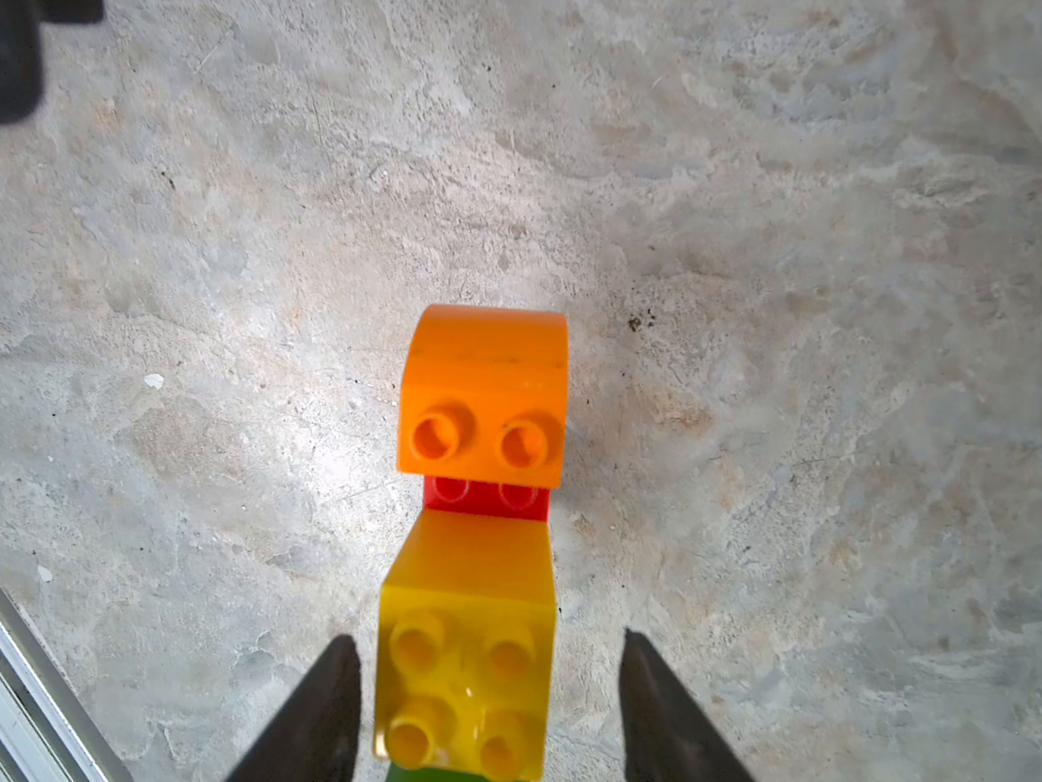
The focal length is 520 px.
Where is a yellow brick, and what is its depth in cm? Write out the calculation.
Location: (464, 663)
Endpoints: (379, 638), (552, 654)
Size in the image = √((552 - 379)² + (654 - 638)²) = 174 px
Actual size ≈ 3.2 cm
Depth = focal length · actual size / size in the image = 520 · 3.2 / 174 = 9.6 cm
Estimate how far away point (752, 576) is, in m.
0.224
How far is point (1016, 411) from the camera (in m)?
0.209
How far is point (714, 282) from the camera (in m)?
0.216
